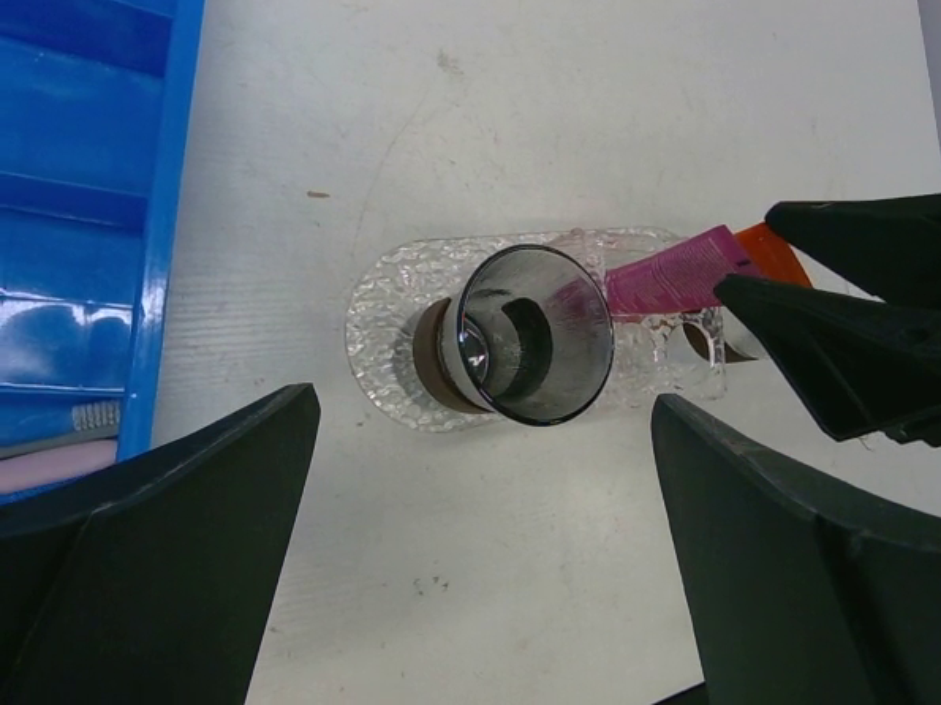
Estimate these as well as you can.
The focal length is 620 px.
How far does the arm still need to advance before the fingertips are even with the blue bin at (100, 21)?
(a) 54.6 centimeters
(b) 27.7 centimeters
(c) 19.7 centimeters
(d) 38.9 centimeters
c
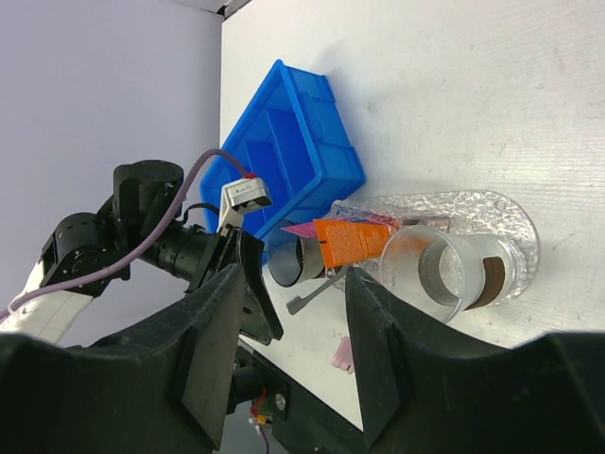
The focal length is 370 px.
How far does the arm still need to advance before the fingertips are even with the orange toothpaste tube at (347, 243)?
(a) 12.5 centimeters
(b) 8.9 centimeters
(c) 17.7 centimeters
a
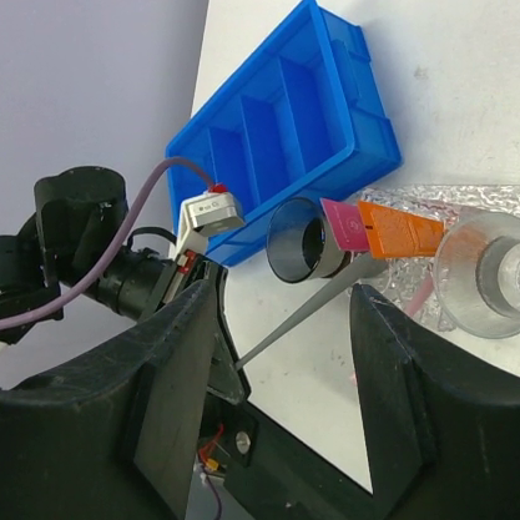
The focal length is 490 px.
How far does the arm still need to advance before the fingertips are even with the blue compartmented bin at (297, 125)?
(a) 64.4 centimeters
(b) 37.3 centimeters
b
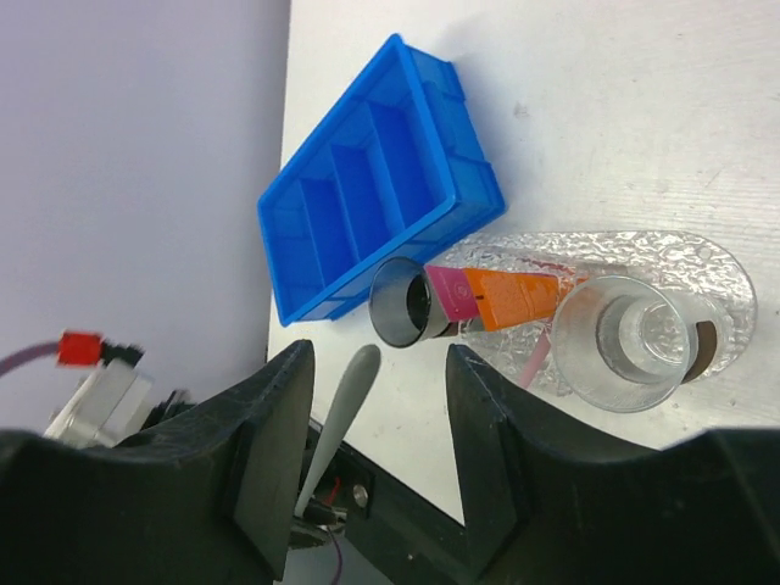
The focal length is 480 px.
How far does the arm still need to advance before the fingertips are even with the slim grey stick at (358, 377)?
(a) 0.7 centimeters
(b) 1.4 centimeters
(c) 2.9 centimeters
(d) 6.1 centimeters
c
